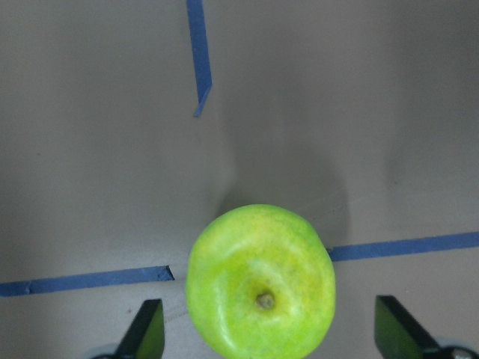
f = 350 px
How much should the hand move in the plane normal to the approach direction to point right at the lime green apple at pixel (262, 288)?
left 0.1cm, up 0.3cm
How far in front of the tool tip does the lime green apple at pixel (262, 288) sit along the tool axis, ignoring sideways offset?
1.3cm
